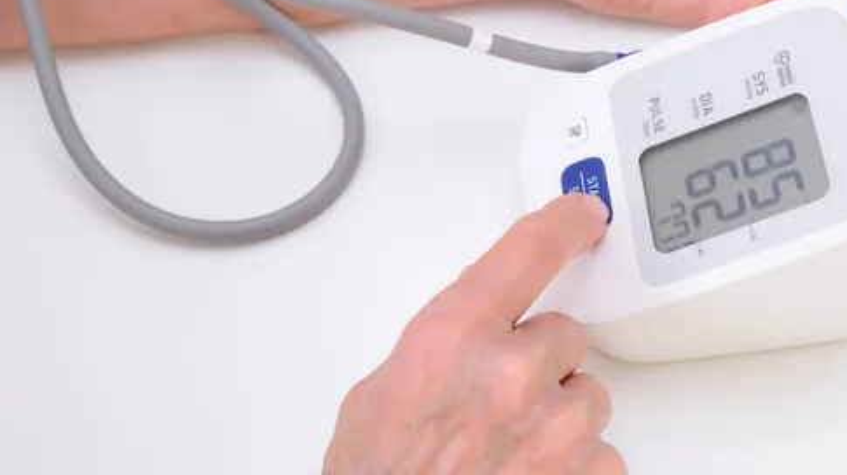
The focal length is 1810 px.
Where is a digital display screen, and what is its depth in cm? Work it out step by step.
Pixel: (734, 173)
Opposite edges: (648, 212), (816, 137)
Size in the image = √((816 − 648)² + (212 − 137)²) = 184 px
Real size ≈ 6.2 cm
Depth = focal length × real size ÷ size in the image = 1810 × 6.2 ÷ 184 = 61.0 cm
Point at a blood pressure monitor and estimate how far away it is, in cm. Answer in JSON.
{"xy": [736, 187], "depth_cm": 60.5}
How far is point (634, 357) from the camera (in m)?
0.625
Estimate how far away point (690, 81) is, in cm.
62.6
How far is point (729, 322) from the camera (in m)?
0.601
